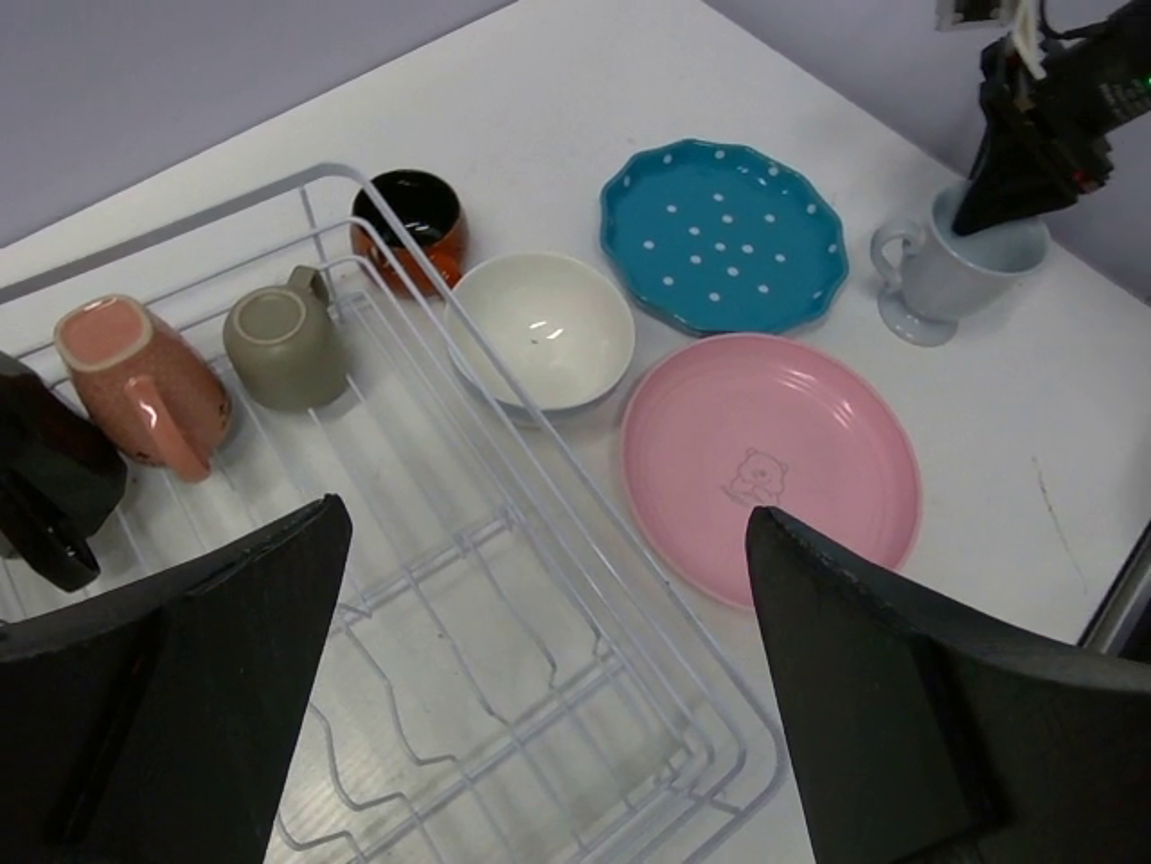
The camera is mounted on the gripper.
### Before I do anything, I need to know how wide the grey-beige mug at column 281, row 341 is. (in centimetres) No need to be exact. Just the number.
6

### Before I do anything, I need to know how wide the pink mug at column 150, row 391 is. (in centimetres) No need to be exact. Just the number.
6

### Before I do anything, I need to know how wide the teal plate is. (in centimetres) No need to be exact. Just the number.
19

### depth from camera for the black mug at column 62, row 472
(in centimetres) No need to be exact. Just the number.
35

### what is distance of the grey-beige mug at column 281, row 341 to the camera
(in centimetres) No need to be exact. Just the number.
39

